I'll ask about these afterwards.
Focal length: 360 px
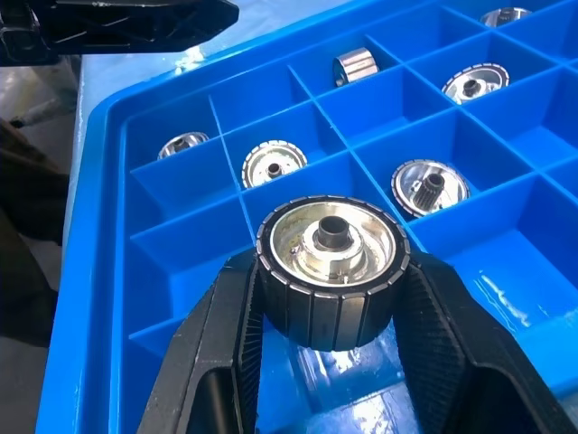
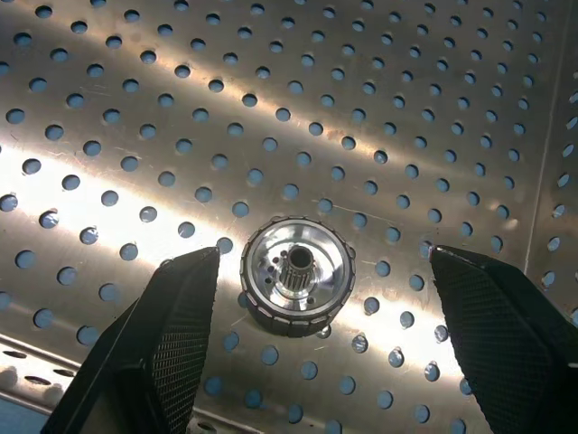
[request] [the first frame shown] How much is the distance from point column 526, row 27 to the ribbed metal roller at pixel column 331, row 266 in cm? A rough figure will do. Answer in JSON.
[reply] {"estimate_cm": 21}
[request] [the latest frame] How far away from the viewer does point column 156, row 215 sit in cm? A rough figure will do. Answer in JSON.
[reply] {"estimate_cm": 19}
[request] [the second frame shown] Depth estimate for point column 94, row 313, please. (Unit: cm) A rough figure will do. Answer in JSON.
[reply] {"estimate_cm": 18}
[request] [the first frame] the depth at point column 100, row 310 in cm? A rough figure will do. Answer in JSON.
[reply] {"estimate_cm": 12}
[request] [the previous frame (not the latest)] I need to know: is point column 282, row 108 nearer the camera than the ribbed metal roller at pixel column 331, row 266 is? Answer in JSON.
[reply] {"estimate": false}
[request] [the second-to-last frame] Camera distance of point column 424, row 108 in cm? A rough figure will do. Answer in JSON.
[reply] {"estimate_cm": 19}
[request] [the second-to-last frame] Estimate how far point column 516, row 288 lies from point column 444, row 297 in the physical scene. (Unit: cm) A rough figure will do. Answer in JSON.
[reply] {"estimate_cm": 10}
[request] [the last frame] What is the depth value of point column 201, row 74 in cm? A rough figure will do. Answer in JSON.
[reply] {"estimate_cm": 22}
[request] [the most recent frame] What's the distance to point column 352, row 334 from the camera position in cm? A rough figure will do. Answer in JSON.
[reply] {"estimate_cm": 19}
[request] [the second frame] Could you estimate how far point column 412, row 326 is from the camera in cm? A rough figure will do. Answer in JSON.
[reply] {"estimate_cm": 20}
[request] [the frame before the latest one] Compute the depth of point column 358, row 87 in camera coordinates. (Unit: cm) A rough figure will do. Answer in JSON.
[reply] {"estimate_cm": 19}
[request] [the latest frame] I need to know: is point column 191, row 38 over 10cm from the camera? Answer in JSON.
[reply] {"estimate": true}
